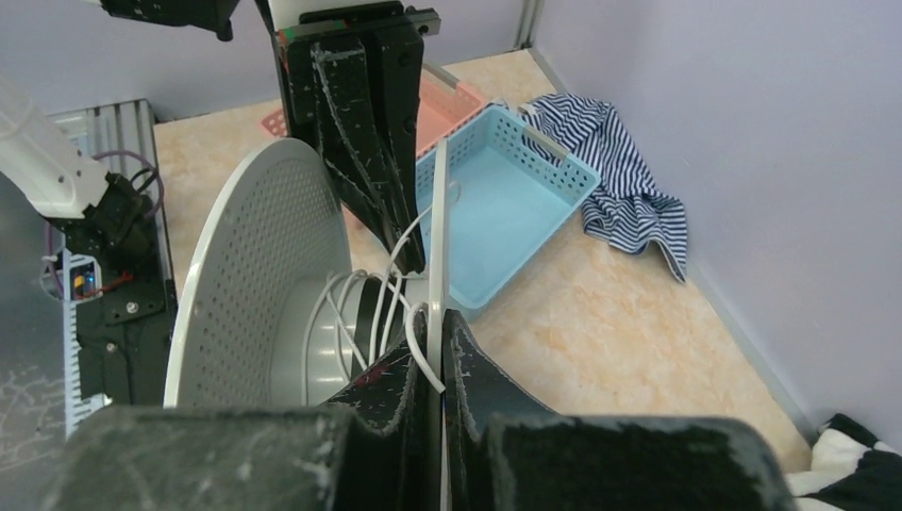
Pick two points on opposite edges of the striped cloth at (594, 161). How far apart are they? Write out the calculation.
True size ≈ 38.4 cm
Opposite edges: (547, 95), (678, 280)
Size in the image = √((678 - 547)² + (280 - 95)²) = 227 px
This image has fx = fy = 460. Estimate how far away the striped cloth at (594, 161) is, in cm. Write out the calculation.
Distance from the camera = focal length · true size / size in the image = 460 · 38.4 / 227 = 77.8 cm
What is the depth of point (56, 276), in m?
0.604
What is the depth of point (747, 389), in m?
0.619
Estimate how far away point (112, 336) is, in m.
0.568
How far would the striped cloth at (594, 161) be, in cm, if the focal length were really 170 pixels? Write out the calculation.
Distance from the camera = focal length · true size / size in the image = 170 · 38.4 / 227 = 28.8 cm
